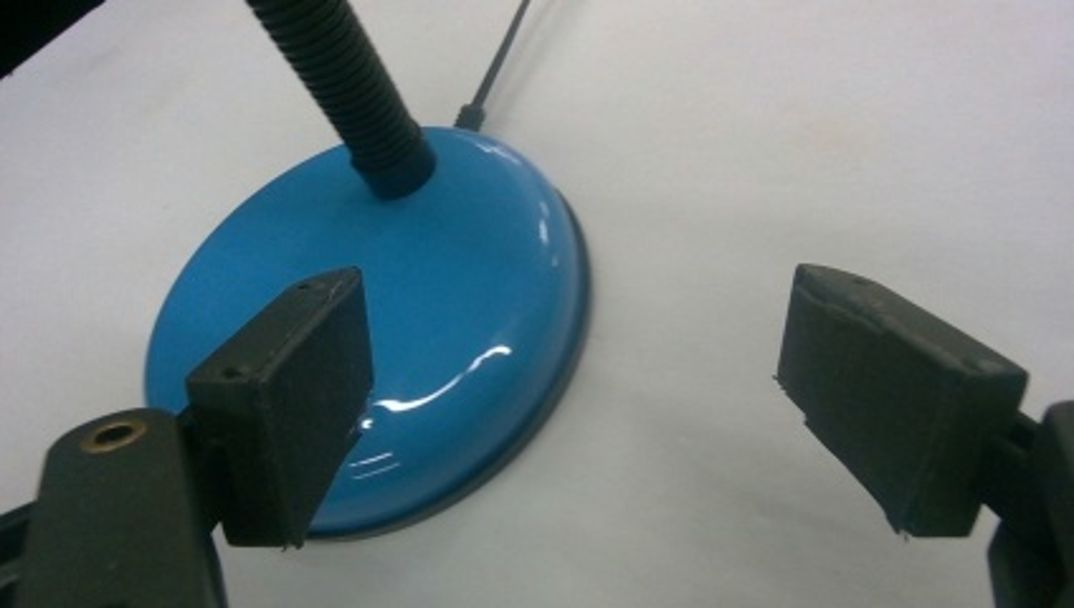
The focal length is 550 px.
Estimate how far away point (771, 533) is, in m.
0.119
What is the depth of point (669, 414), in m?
0.140
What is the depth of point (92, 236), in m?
0.253
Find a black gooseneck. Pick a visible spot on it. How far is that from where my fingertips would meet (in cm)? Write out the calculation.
Where the fingertips would meet: pixel (579, 335), depth ≈ 11.2 cm
Black gooseneck: pixel (345, 89), depth ≈ 14.6 cm
Forward = object depth - fingertip depth = 14.6 - 11.2 = 3.4 cm
Right of the fingertips ≈ -6.0 cm
Down from the fingertips ≈ -6.4 cm
Total distance = sqrt(forward^2 + right^2 + down^2) = sqrt(3.4^2 + (-6.0)^2 + (-6.4)^2) = 9.4 cm
